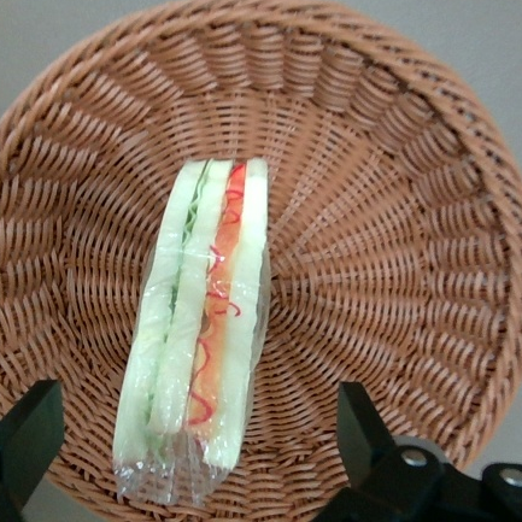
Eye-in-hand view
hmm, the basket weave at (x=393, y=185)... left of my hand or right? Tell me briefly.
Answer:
Pretty sure it's right.
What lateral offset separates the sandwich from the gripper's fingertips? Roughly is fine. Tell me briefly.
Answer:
It comes to 4 millimeters to the left.
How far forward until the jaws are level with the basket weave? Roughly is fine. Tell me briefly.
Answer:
About 115 millimeters along the axis.
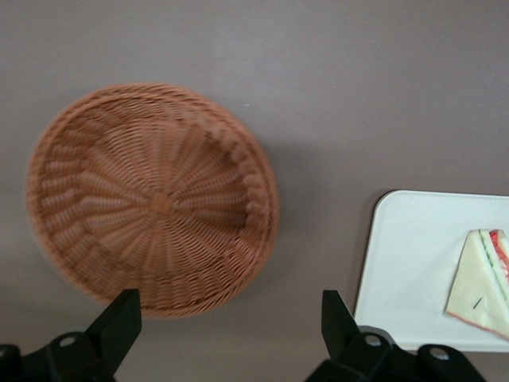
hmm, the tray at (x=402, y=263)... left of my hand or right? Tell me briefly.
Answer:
Pretty sure it's right.
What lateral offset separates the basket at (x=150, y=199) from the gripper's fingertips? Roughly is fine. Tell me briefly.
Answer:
It comes to 125 millimeters to the left.
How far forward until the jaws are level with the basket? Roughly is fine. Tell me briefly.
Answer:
About 244 millimeters along the axis.
